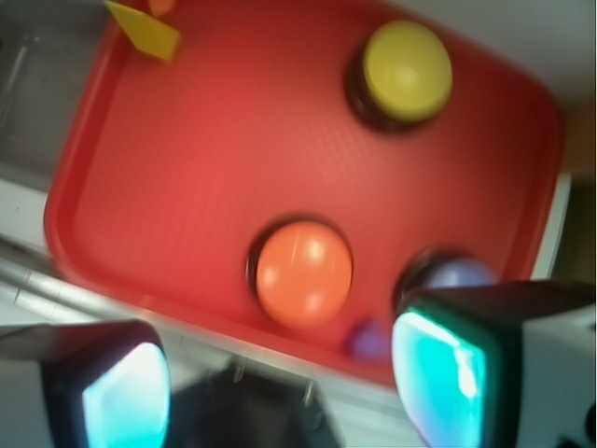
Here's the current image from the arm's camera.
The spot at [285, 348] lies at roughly 10.0 inches from the camera.
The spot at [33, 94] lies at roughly 11.3 inches from the camera.
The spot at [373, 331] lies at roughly 10.4 inches from the camera.
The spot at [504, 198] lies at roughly 11.2 inches from the camera.
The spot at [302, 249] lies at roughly 9.2 inches from the camera.
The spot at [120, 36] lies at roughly 8.9 inches from the camera.
